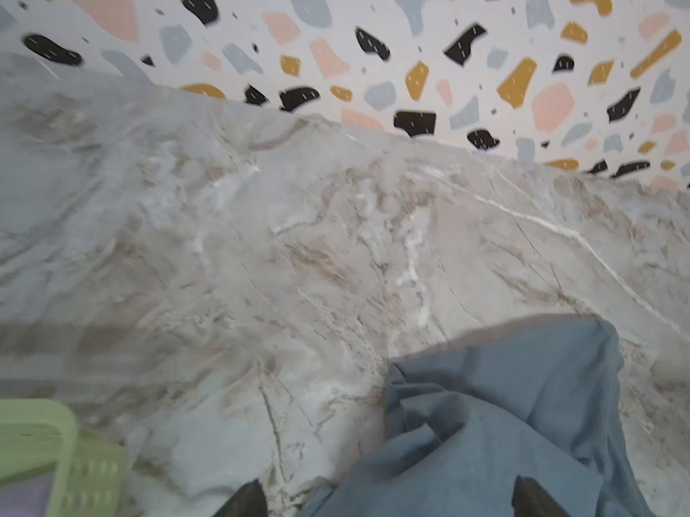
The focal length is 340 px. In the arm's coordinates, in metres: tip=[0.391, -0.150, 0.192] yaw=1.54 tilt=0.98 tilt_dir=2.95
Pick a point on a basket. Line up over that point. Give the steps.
Basket: at (15, 452)
Where the gripper would land: (330, 503)
Gap right in the picture ≈ -0.202 m
Gap up in the picture ≈ 0.029 m
Picture right, in the arm's axes = (cos(yaw), sin(yaw)) = (cos(1.54), sin(1.54)) = (0.031, 1.000)
Picture up, in the arm's axes = (-sin(yaw), cos(yaw)) = (-1.000, 0.031)
Move = gap right × picture right + gap up × picture up = -0.202 × (0.031, 1.000) + 0.029 × (-1.000, 0.031) = (-0.035, -0.201) m
Target = tip + move = (0.391, -0.150) + (-0.035, -0.201) = (0.356, -0.351) m
Distance to move = √((-0.035)² + (-0.201)²) = 0.204 m
Lined up before the move (within 0.02 m)? 0.204 ≥ 0.02, so no
